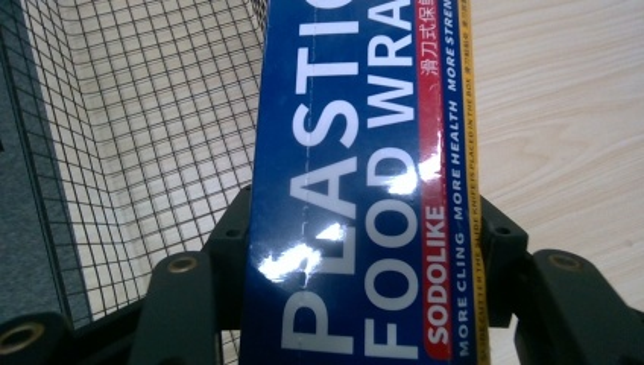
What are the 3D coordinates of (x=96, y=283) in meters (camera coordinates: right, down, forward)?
(-0.159, 0.071, 0.230)

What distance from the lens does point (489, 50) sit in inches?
11.34

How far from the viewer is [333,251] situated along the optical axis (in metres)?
0.071

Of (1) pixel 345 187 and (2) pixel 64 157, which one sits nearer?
(1) pixel 345 187

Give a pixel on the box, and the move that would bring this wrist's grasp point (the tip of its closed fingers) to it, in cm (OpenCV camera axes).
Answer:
(365, 189), offset (0.0, -0.6, -4.1)

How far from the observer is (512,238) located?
2.86 inches

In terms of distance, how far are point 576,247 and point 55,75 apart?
0.433 m

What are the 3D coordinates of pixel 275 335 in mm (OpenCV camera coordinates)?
(-10, 32, 68)

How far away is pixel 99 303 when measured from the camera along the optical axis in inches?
8.98

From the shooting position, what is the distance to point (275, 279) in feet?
0.232

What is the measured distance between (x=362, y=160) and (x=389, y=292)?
0.029 m

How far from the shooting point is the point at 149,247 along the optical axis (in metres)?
0.239

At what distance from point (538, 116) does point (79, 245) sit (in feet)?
1.229

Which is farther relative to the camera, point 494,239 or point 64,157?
point 64,157

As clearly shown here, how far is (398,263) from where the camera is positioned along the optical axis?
69 mm

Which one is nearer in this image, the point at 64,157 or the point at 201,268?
the point at 201,268

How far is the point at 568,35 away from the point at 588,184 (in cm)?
13.6

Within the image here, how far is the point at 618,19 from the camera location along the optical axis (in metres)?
0.302
